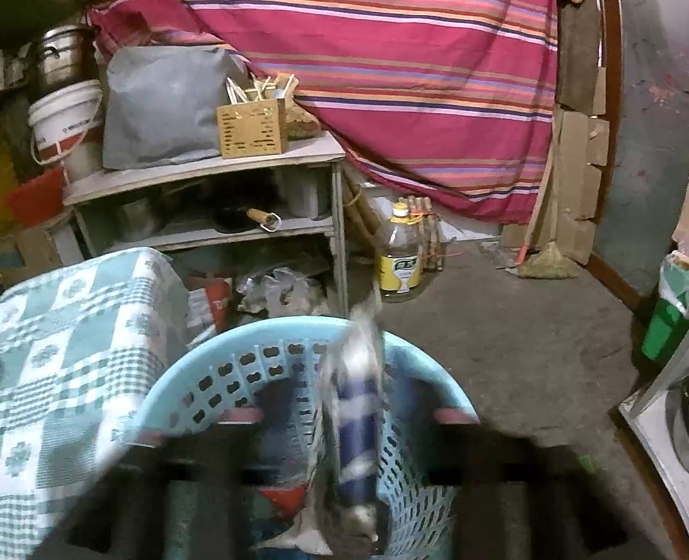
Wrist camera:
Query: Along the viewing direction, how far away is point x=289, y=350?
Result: Approx. 292 millimetres
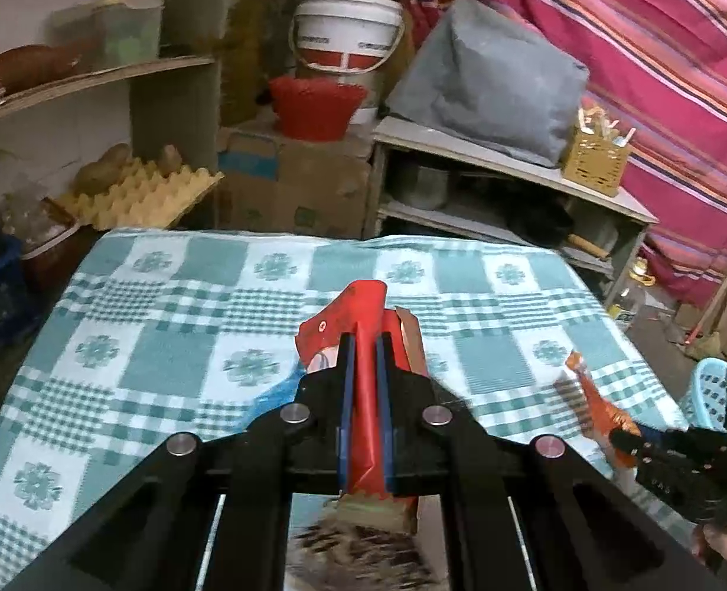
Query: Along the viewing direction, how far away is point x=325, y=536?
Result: Approx. 161 millimetres
